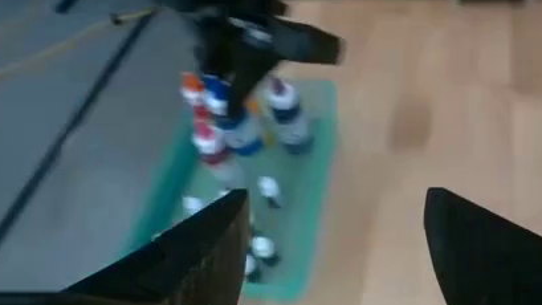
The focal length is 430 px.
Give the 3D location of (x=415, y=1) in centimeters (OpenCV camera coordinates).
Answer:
(22.8, -23.7, 65.0)

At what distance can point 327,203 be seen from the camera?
19.11 inches

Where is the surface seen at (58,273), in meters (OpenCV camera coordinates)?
(-0.737, 0.422, 1.568)

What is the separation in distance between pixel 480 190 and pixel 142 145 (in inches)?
62.37

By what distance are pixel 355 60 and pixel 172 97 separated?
1.472m

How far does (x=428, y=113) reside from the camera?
1.706ft

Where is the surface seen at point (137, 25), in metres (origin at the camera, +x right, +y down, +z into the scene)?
(-0.735, -0.701, 2.395)

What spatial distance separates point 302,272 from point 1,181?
6.224ft

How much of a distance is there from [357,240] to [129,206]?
4.492ft

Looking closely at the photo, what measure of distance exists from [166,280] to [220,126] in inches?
14.58

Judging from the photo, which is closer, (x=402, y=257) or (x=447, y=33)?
(x=402, y=257)

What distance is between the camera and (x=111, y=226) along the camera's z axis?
5.351 feet

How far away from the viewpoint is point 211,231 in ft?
0.265

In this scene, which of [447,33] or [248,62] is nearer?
[248,62]

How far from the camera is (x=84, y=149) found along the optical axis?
6.285 feet

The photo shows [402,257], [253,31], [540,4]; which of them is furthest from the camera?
[540,4]

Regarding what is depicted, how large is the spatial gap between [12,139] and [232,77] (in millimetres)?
2073

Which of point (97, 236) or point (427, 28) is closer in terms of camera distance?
point (427, 28)

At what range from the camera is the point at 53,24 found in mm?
2628

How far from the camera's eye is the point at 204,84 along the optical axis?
384 millimetres

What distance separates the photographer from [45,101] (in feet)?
7.177

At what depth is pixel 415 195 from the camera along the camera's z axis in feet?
1.515

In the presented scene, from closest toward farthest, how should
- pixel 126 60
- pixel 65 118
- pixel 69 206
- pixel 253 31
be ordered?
pixel 253 31, pixel 69 206, pixel 65 118, pixel 126 60
